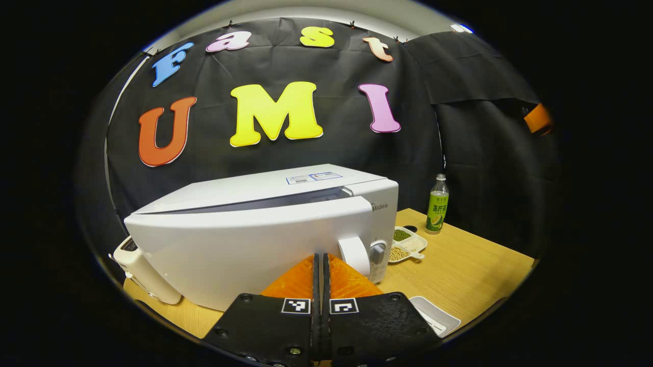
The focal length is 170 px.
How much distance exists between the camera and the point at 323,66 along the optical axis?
54.8 centimetres

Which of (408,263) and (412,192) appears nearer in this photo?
(408,263)

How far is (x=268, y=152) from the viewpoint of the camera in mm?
537

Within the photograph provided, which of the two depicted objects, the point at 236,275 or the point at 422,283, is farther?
the point at 422,283

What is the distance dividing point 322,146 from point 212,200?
49.7cm

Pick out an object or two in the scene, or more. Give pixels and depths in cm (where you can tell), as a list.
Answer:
- wooden table (458, 265)
- big white box microwave oven (265, 214): 13.1 cm

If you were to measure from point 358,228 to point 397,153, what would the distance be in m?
0.64

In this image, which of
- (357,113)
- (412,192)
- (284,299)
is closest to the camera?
(284,299)

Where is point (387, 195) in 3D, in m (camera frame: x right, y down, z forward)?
(0.078, 0.014, 0.192)

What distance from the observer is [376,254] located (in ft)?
0.66

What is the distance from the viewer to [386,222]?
0.671ft

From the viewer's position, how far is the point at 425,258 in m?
0.31

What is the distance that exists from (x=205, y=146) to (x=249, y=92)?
279 mm

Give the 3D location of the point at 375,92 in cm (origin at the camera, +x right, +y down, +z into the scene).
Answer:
(23.3, -48.8, 61.2)

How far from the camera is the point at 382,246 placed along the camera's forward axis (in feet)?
0.69

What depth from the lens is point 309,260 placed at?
12.9 cm

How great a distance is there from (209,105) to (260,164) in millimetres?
342

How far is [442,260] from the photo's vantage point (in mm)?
282
